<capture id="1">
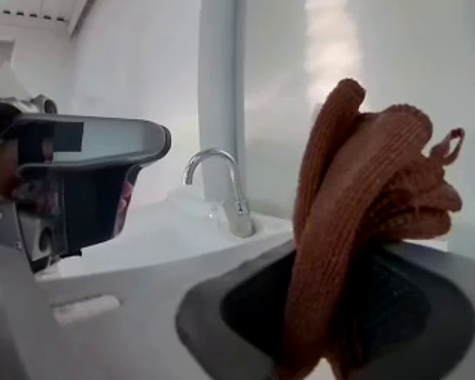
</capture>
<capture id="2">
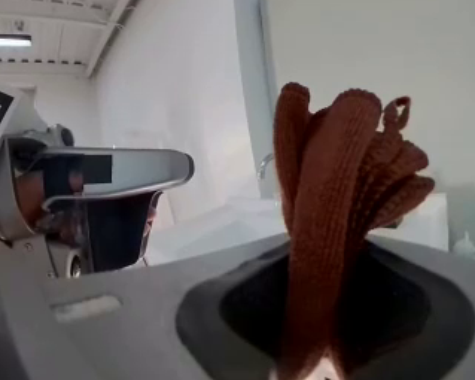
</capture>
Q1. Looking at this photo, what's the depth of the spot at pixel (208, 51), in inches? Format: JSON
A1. {"value_in": 45.9}

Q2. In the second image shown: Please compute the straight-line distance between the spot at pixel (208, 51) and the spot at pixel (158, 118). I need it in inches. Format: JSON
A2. {"value_in": 32.4}

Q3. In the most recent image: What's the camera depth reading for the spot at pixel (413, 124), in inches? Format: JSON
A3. {"value_in": 24.6}

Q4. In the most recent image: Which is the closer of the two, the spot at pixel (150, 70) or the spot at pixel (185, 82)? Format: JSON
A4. {"value": "spot at pixel (185, 82)"}

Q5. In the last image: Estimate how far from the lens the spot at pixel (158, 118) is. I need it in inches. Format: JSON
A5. {"value_in": 71.8}

